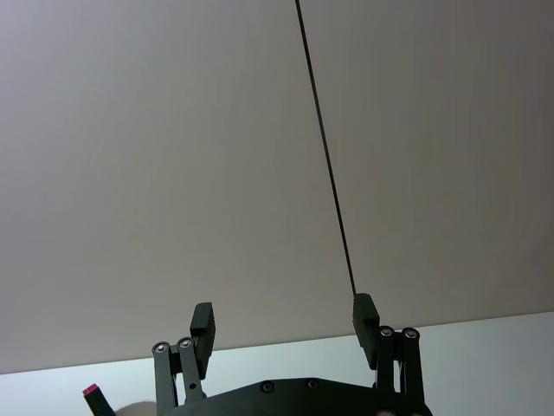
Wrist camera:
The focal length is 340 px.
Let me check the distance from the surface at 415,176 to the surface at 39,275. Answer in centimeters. Roughly 59.8cm.
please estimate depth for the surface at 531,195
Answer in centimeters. The depth is 41.4cm.
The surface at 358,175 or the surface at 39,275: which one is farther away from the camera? The surface at 39,275 is deeper.
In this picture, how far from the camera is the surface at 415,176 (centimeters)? Around 42.7cm.
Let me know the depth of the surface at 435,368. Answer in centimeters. Looks like 42.3cm.
